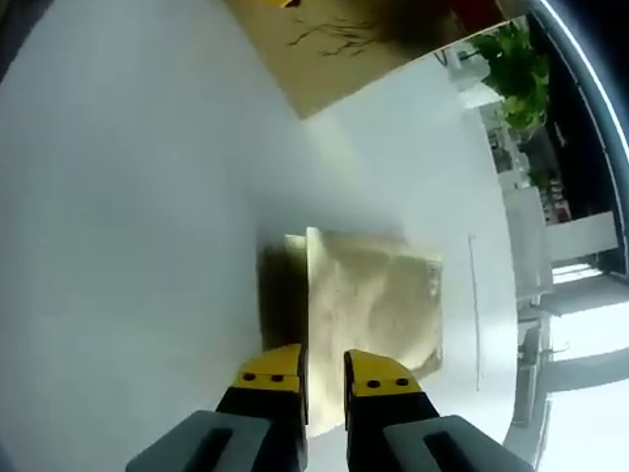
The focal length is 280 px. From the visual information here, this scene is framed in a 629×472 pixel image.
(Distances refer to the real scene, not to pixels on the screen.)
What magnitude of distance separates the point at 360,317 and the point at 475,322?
1.144 ft

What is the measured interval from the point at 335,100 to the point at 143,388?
19.3cm

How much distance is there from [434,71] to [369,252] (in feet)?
1.879

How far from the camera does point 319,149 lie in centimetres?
19.3

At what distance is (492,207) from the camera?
645 mm

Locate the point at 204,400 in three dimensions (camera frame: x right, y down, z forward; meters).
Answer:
(-0.053, 0.079, 0.108)

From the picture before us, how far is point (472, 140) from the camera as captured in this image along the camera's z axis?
63.4cm

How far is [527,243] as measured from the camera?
0.871 m

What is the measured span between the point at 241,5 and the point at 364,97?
0.155 metres

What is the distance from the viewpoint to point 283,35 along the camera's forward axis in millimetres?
149

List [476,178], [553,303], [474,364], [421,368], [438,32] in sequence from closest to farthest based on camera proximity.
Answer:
[438,32], [421,368], [474,364], [476,178], [553,303]

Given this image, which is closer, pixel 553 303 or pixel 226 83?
pixel 226 83

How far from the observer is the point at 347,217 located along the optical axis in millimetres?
203

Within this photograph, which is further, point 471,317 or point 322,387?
point 471,317

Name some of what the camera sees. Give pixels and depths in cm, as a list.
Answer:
- tabletop (103, 288): 8.9 cm
- mask (375, 313): 16.7 cm

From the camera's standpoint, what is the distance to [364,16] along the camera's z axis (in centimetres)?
11.7

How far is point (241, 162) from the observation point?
147 millimetres

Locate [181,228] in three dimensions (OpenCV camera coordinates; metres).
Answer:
(-0.062, -0.003, 0.119)
